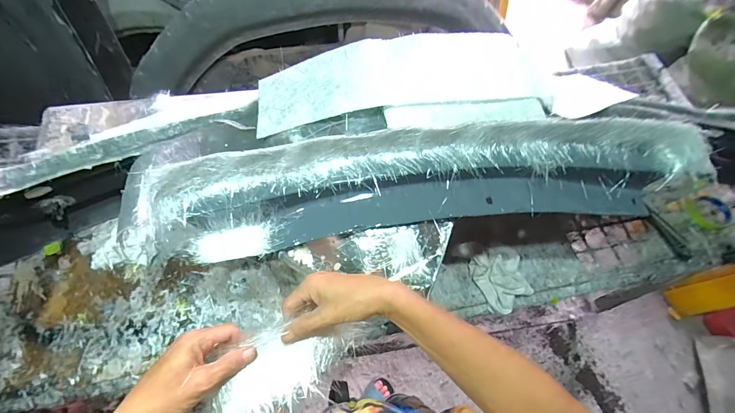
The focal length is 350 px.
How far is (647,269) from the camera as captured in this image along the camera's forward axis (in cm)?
74.0

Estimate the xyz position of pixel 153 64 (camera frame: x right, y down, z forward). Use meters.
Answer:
(-0.826, -0.548, 1.344)

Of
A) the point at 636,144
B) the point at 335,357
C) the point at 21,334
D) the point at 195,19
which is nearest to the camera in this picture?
the point at 335,357

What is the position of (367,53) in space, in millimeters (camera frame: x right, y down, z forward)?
(0, -274, 622)

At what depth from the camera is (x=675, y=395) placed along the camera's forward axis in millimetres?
1339

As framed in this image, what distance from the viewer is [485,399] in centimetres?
36.8

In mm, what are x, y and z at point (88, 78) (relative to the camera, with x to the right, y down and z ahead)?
(-1049, -481, 1306)

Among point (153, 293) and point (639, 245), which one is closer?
point (153, 293)

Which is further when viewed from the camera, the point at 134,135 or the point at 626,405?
the point at 626,405

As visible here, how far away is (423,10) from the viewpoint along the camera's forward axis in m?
1.552

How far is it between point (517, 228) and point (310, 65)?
559mm

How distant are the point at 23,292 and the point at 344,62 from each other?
0.746 m

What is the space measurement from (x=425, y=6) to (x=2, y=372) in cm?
174.2

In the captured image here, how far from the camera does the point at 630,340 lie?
4.680 feet

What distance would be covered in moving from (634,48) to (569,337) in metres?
1.461

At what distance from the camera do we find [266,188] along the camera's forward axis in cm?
50.1

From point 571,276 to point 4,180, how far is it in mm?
1091

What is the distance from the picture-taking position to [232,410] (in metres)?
0.363

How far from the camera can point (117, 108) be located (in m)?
0.852

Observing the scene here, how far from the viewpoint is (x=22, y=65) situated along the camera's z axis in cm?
128.3

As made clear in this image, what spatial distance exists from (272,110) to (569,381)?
4.850 ft

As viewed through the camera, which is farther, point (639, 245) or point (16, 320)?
point (639, 245)

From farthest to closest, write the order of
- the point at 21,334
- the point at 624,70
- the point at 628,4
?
the point at 628,4 > the point at 624,70 > the point at 21,334
